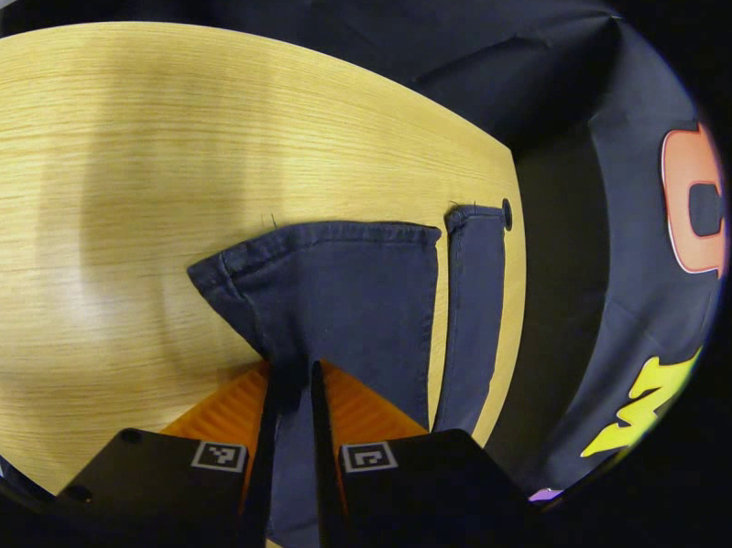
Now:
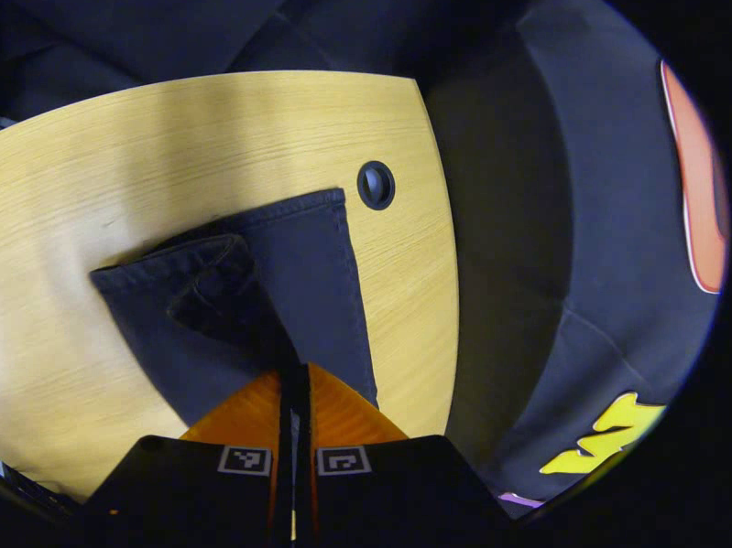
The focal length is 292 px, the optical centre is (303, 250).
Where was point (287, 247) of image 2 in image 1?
[483, 242]
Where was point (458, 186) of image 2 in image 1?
[533, 226]
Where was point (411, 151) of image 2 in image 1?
[509, 199]
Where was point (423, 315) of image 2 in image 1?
[507, 320]
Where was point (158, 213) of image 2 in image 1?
[443, 194]
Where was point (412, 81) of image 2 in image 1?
[508, 150]
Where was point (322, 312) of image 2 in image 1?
[486, 296]
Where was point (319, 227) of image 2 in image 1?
[491, 234]
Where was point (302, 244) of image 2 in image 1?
[487, 243]
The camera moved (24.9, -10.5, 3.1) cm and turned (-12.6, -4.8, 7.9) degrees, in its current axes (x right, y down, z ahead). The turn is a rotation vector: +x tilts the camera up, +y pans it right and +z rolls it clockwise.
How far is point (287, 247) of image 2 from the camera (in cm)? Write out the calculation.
In image 1: (483, 242)
Lens distortion: too large to triangulate
Depth ~ 24.5 cm
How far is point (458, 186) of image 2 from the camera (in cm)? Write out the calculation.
In image 1: (533, 226)
Lens distortion: too large to triangulate
Depth ~ 32.6 cm
